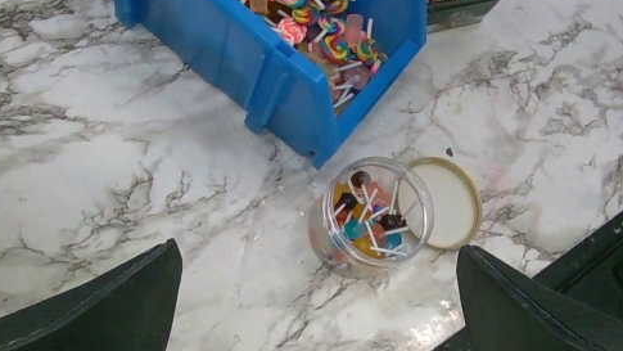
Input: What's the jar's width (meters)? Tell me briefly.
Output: 0.108 m wide.
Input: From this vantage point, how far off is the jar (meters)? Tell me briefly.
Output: Estimated at 0.378 m.
